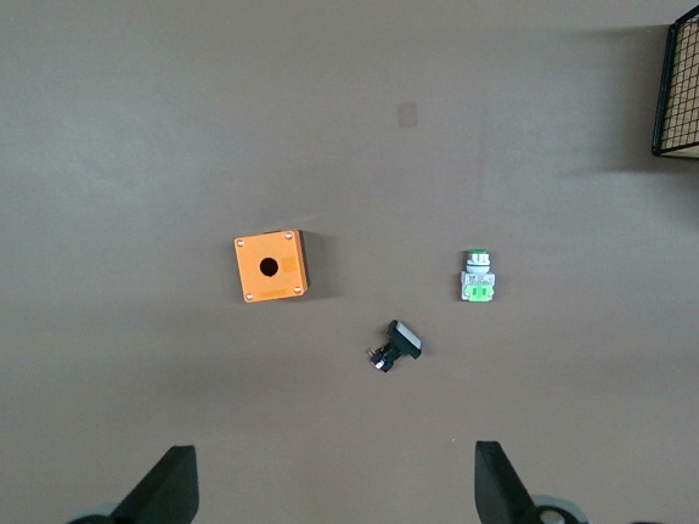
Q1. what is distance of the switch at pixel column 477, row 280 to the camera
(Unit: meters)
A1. 0.577 meters

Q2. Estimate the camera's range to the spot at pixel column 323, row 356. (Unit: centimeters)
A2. 62.4 centimeters

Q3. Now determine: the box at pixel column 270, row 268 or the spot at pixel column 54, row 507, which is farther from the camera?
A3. the spot at pixel column 54, row 507

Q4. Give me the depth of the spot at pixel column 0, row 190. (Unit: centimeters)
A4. 62.5 centimeters

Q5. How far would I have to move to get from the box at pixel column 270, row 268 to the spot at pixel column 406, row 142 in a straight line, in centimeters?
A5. 22.9 centimeters

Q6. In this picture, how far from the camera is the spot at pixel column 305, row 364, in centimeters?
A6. 62.6 centimeters

